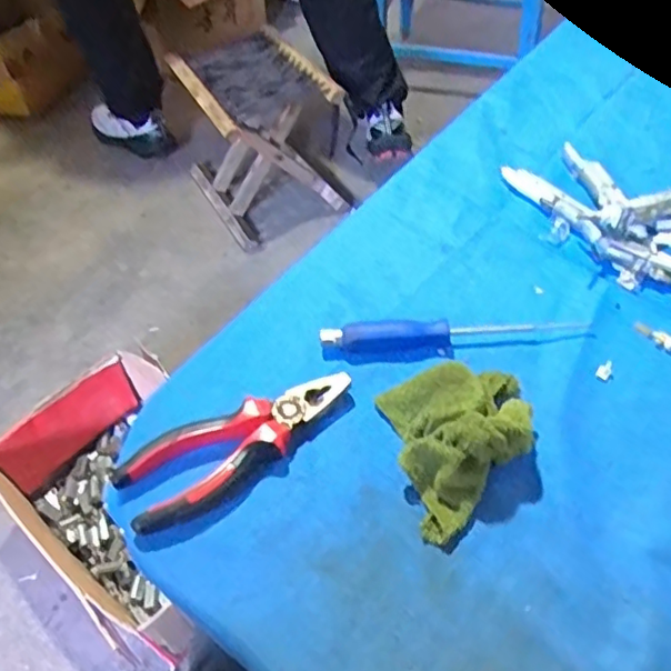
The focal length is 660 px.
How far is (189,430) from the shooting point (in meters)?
0.420

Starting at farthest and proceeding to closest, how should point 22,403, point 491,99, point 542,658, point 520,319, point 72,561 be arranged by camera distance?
1. point 22,403
2. point 72,561
3. point 491,99
4. point 520,319
5. point 542,658

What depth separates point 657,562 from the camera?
37.0 centimetres

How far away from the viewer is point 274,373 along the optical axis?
1.504 ft

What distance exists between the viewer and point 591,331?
0.476m

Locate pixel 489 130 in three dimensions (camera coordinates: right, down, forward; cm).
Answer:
(14.7, -19.6, 63.1)

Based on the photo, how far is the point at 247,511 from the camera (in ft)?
1.321

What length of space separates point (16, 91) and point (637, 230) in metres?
1.793

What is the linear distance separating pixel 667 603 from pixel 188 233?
4.273ft

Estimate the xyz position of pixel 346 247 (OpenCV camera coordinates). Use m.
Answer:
(0.009, -0.072, 0.539)

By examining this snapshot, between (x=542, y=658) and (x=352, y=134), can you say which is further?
(x=352, y=134)

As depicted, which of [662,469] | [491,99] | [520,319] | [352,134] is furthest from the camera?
[352,134]

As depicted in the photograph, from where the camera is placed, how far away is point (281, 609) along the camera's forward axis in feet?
1.201

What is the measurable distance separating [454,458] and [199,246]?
3.872 ft

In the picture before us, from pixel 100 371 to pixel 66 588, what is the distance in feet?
1.081

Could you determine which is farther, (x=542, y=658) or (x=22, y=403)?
(x=22, y=403)

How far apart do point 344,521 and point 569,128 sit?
450 millimetres

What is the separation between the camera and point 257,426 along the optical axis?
0.423 meters

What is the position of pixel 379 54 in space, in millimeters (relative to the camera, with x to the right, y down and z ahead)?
(91, -583, 1374)

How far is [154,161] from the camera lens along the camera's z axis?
5.527 feet

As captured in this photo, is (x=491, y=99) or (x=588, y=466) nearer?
(x=588, y=466)

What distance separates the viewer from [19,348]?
1.308 metres

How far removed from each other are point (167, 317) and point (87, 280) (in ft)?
0.680
